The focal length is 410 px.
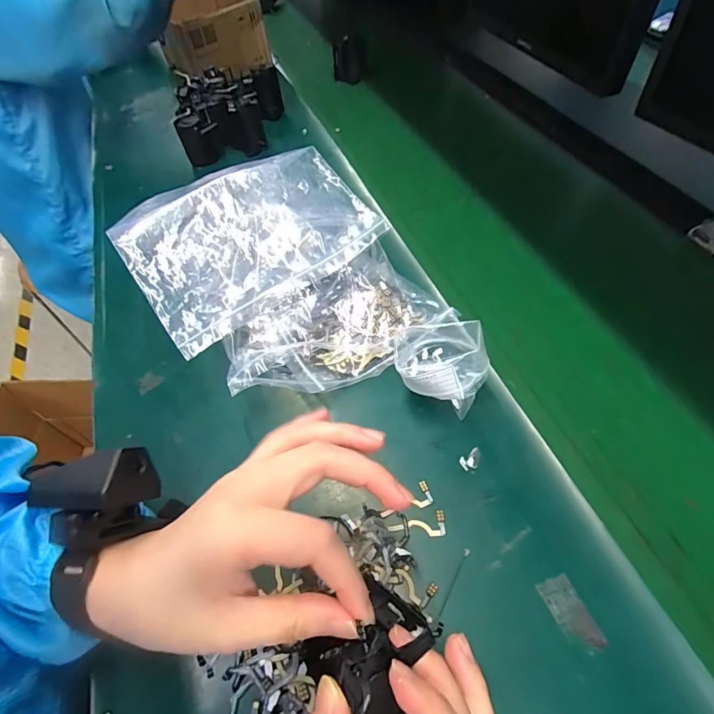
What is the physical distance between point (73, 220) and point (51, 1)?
337 millimetres

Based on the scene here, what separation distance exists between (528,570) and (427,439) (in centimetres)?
11.4

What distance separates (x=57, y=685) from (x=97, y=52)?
79.1cm

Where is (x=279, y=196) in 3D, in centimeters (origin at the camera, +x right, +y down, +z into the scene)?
(-8.1, -16.4, 42.4)

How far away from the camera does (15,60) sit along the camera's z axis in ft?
2.041

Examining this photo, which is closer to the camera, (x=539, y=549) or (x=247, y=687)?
(x=247, y=687)

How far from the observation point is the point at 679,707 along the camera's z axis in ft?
0.767

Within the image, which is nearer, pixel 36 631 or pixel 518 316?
pixel 36 631

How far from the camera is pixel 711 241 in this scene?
1.539 ft

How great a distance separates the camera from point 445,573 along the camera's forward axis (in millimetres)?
280

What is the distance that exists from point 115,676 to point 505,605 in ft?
0.858

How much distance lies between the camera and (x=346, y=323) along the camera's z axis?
1.292 feet

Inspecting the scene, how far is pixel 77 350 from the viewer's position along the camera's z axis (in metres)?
1.479

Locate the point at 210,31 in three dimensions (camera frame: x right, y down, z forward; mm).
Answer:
(-250, -549, 704)

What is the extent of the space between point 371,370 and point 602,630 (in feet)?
0.792

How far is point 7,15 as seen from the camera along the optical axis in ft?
1.906

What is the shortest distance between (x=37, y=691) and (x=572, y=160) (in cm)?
83.8

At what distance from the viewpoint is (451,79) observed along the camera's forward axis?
783 mm

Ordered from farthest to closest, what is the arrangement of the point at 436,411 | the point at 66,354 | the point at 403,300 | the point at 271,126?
the point at 66,354
the point at 271,126
the point at 403,300
the point at 436,411

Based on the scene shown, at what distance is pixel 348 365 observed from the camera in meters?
0.381

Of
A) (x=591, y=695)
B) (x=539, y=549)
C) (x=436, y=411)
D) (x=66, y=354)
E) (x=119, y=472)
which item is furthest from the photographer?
(x=66, y=354)

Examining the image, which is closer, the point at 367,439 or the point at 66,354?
the point at 367,439

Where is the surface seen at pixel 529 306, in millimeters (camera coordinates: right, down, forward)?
(175, -50, 430)
